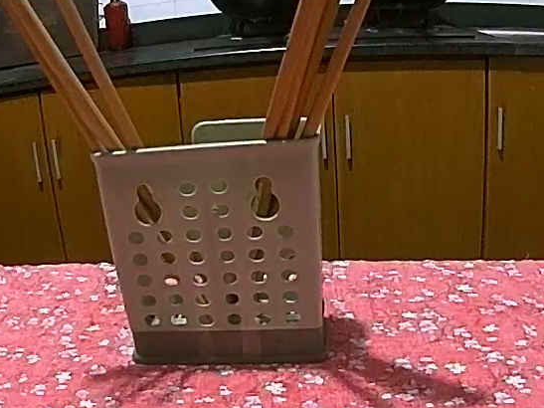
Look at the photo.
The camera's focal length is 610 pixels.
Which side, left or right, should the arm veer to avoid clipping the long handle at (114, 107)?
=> Right
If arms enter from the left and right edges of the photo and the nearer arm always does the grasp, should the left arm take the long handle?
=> Yes
